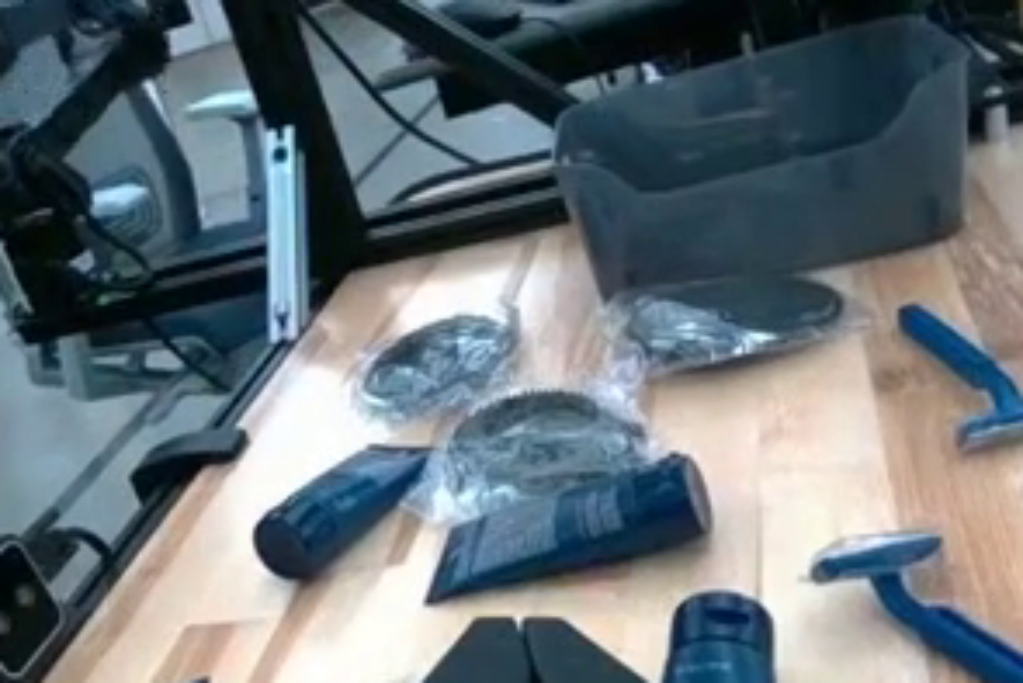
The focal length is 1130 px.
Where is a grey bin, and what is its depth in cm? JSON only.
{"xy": [761, 136], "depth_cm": 67.4}
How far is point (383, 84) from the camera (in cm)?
87.3
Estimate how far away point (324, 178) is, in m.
0.81
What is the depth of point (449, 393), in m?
0.58
